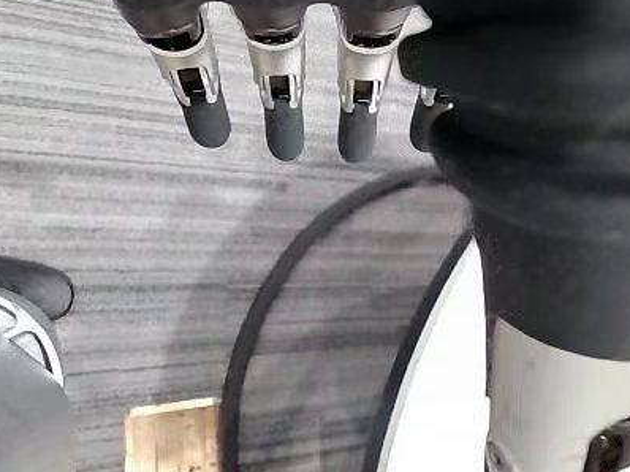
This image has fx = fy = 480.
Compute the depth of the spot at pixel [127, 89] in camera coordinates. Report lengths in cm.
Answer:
Roughly 56.5cm from the viewpoint.
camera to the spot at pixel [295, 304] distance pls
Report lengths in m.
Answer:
Approximately 0.605m.
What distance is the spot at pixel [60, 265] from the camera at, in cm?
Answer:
Around 52.5cm.
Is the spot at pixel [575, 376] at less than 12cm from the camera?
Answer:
Yep.
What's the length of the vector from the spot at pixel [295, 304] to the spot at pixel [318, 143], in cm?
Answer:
21.3cm
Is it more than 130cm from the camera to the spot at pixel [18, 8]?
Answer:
Nope.
